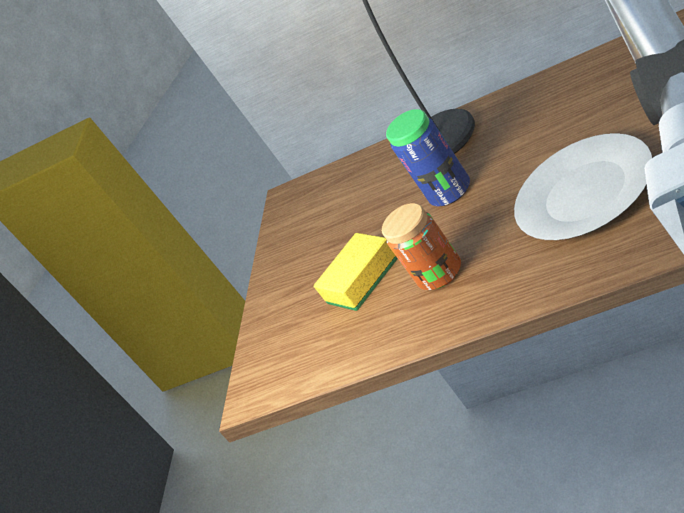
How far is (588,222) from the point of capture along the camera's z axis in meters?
1.70

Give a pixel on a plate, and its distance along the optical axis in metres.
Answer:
[582,187], 1.774 metres

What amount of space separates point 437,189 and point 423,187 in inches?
0.82

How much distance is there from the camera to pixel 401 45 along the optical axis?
2.18 m

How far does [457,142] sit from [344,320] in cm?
34.7

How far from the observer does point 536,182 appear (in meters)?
1.82

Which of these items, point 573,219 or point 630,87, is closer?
point 573,219

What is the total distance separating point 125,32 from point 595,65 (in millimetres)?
2988

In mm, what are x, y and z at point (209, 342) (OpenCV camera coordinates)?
(-331, 215, 3272)

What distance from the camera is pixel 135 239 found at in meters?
3.07

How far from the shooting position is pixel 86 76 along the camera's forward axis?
14.817ft

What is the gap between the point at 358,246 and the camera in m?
1.90

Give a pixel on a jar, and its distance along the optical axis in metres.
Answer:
(427, 157), 1.865 metres

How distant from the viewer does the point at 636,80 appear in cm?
162.0

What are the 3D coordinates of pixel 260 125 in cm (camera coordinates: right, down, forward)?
(-14.4, -23.1, 230.9)

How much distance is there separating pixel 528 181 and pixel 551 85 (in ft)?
0.77

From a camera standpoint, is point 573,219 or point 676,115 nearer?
point 676,115

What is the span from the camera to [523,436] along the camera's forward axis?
8.544 ft

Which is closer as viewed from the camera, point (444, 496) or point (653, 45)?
point (653, 45)
